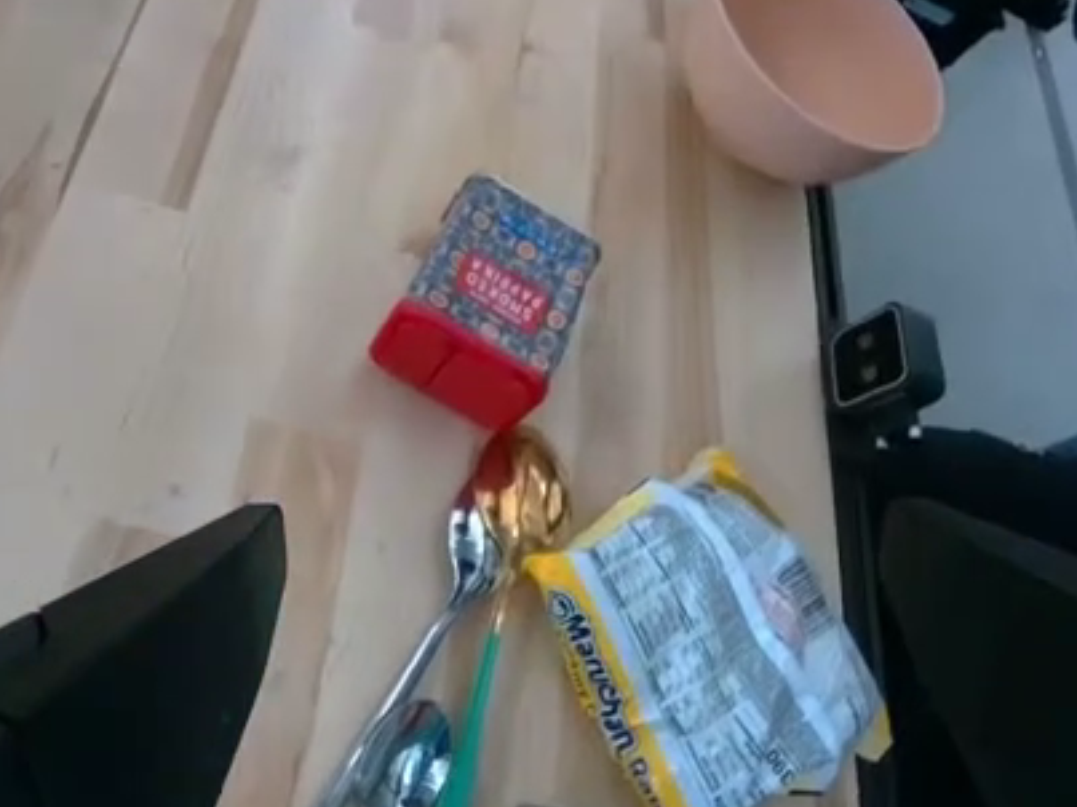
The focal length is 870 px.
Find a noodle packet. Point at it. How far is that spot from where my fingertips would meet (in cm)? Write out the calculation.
Where the fingertips would meet: at (587, 536), depth ≈ 11.0 cm
Noodle packet: at (728, 696), depth ≈ 30.8 cm
Ahead = object depth - fingertip depth = 30.8 - 11.0 = 19.8 cm
Right of the fingertips ≈ 6.9 cm
Down from the fingertips ≈ 9.2 cm
Straight-line distance = √(ahead² + right² + down²) = √(19.8² + 6.9² + 9.2²) = 22.9 cm
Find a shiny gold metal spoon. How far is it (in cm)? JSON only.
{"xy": [519, 474], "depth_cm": 34.5}
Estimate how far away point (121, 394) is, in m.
0.306
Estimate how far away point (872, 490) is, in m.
0.425
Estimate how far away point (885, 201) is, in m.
1.936
